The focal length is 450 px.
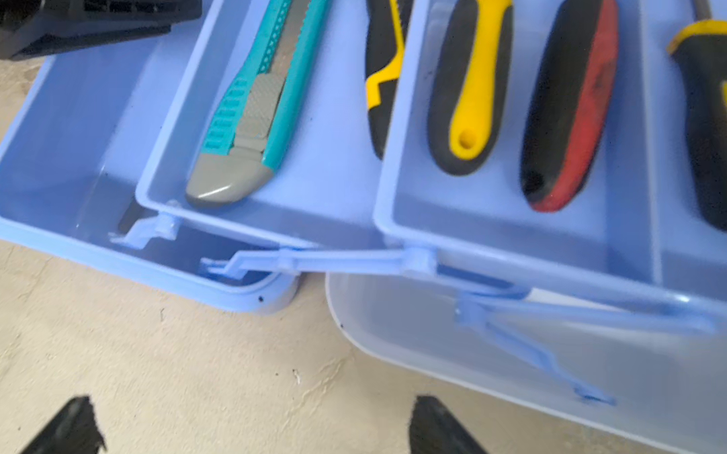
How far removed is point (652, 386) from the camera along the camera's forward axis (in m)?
0.239

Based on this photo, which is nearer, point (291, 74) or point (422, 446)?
point (422, 446)

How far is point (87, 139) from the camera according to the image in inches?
9.34

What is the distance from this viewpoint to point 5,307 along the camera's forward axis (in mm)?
230

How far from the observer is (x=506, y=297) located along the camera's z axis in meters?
0.143

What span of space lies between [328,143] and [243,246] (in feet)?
0.180

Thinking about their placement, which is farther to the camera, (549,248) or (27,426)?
(27,426)

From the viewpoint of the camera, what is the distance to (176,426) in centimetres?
21.9

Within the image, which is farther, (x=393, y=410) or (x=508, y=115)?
(x=393, y=410)

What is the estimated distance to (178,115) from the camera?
0.533 ft

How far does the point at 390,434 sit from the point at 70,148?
0.215m

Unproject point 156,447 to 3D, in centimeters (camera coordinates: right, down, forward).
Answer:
(-10.1, 10.0, 21.6)

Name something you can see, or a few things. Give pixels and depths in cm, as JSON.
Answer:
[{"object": "yellow-black knife", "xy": [386, 3], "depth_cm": 19.3}, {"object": "red-handled ratchet", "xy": [570, 87], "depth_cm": 13.9}, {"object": "yellow-handled ratchet", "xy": [476, 52], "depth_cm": 14.3}, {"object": "white lid", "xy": [703, 415], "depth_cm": 23.7}, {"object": "teal knife", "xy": [273, 52], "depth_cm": 18.8}]

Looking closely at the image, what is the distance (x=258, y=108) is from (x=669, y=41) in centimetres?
13.5

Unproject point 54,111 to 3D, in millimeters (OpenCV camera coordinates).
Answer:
(-162, -56, 205)

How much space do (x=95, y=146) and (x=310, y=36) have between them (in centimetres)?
15.2

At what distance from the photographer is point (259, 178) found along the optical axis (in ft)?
0.557

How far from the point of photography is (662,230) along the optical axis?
14.3cm
